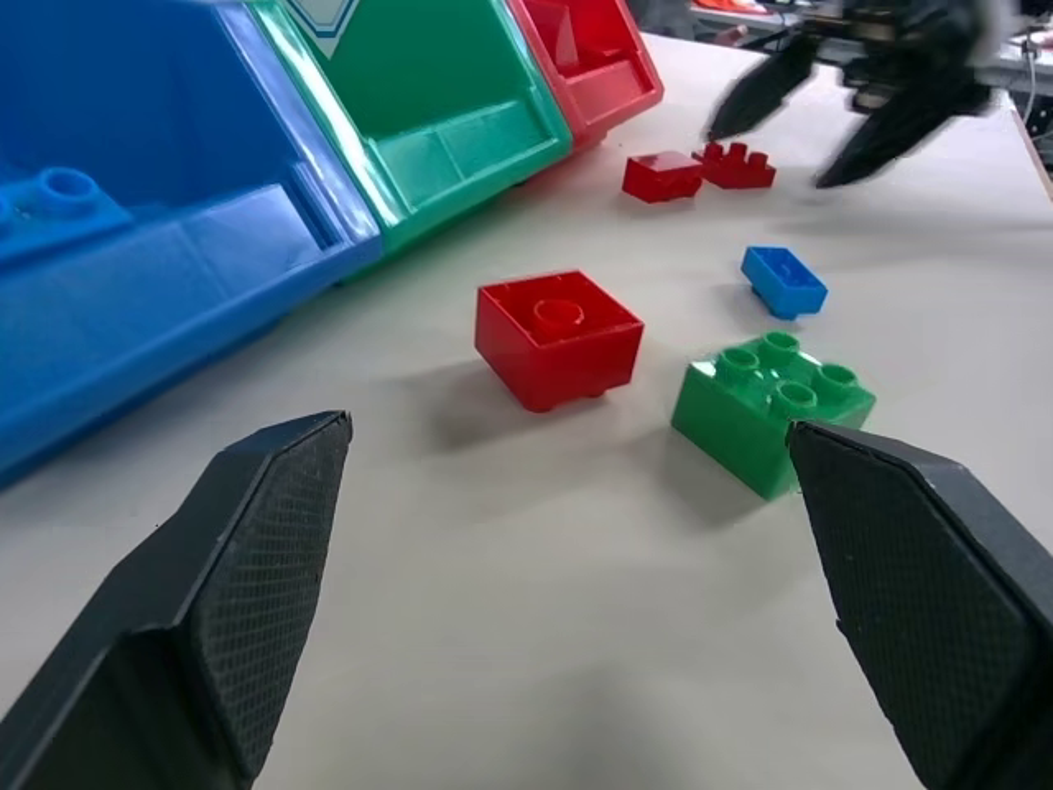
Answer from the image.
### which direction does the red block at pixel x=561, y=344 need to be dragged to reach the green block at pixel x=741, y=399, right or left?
right

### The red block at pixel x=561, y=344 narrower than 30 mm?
no

